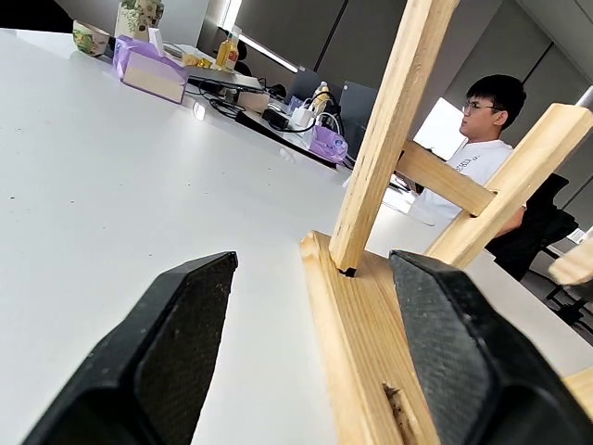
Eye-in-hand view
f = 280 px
closer one? the spot at [68, 44] / the board located at [361, 344]
Options: the board located at [361, 344] | the spot at [68, 44]
the board located at [361, 344]
closer one? the spot at [253, 314] / the spot at [63, 108]
Options: the spot at [63, 108] | the spot at [253, 314]
the spot at [253, 314]
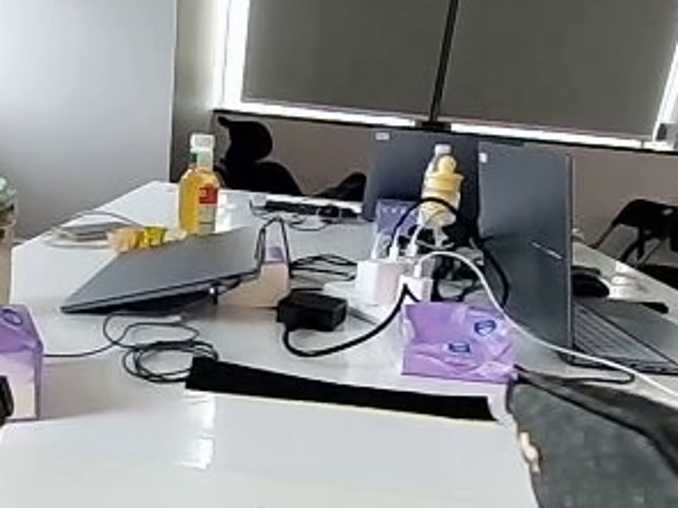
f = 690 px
closer one? the spot at [628, 291] / the spot at [223, 300]
Options: the spot at [223, 300] | the spot at [628, 291]
the spot at [223, 300]
closer one? the spot at [466, 275] / the spot at [108, 488]
Options: the spot at [466, 275] | the spot at [108, 488]
the spot at [108, 488]
